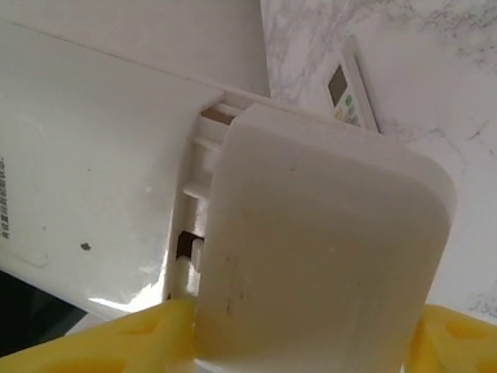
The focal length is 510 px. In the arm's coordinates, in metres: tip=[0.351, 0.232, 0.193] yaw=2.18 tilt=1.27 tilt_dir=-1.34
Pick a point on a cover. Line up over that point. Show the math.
Cover: pixel (327, 257)
Going straight down, the gripper lands at: (303, 329)
Error right in the image ≈ 0.015 m
Error up in the image ≈ 0.019 m
Image right, in the arm's axes = (cos(yaw), sin(yaw)) = (cos(2.18), sin(2.18)) = (-0.572, 0.820)
Image up, in the arm's axes = (-sin(yaw), cos(yaw)) = (-0.820, -0.572)
Move = error right · image right + error up · image up = 0.015 · (-0.572, 0.820) + 0.019 · (-0.820, -0.572) = (-0.024, 0.001) m
New position = tip + move = (0.351, 0.232) + (-0.024, 0.001) = (0.327, 0.233) m
Length of the move = √((-0.024)² + 0.001²) = 0.024 m
Lined up before moving (within 0.02 m)? 0.024 ≥ 0.02, so no
